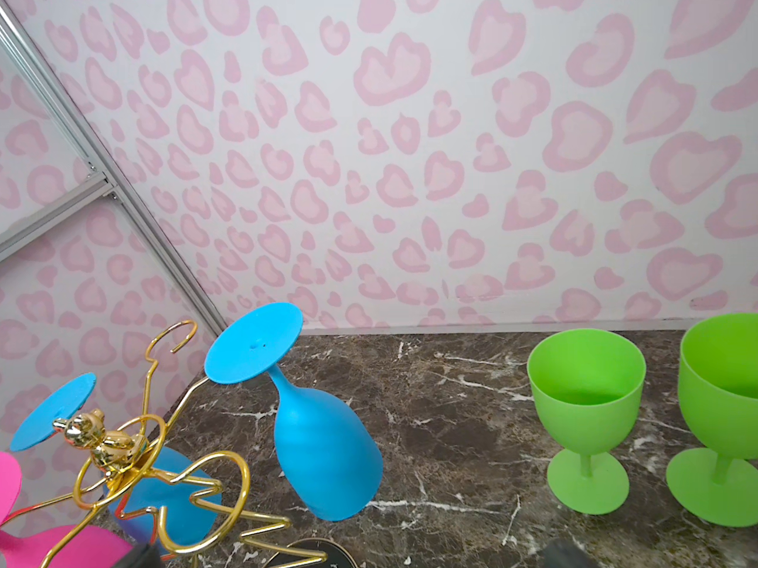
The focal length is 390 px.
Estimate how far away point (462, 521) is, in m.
0.440
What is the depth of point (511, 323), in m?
0.634
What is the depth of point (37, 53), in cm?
67.3
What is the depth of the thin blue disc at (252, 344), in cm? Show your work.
Actual size: about 7.5 cm
Edge pixels: (207, 375), (301, 311)
Size in the image = sqrt((301 - 207)^2 + (375 - 311)^2) = 114 px
Depth = focal length * actual size / size in the image = 390 * 7.5 / 114 = 25.7 cm
